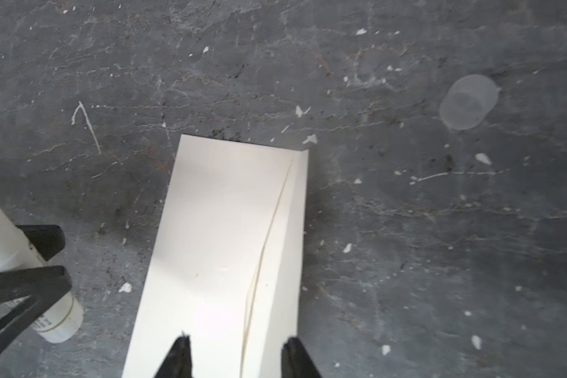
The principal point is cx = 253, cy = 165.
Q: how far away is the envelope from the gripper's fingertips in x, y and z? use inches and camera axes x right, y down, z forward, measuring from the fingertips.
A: (-0.4, 1.4, 5.9)
